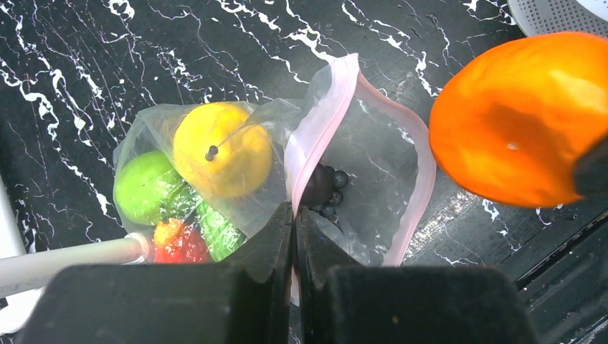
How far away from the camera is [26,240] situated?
0.405 metres

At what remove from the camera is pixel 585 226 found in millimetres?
292

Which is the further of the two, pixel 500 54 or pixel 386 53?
pixel 386 53

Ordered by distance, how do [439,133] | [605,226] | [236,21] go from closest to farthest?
[439,133]
[605,226]
[236,21]

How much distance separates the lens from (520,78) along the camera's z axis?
0.119m

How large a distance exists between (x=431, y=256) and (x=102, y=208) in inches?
15.41

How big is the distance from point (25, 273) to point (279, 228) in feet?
0.680

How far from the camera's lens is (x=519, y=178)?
13.9 cm

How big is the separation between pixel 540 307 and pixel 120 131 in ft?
1.649

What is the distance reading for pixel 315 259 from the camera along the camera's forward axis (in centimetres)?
8.1

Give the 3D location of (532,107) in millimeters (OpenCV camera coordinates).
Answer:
(90, -26, 118)

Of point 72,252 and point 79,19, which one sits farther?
point 79,19

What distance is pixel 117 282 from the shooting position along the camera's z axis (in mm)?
32

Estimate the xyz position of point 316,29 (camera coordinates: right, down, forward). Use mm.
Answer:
(21, -165, 349)

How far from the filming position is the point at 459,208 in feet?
1.022

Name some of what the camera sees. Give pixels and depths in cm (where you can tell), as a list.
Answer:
- white pipe (72,261)
- zip-top bag (373,165): 32.9 cm
- zipper (323,122)

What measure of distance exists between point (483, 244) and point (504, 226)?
1.03 inches

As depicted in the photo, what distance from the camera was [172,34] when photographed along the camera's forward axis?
0.382m
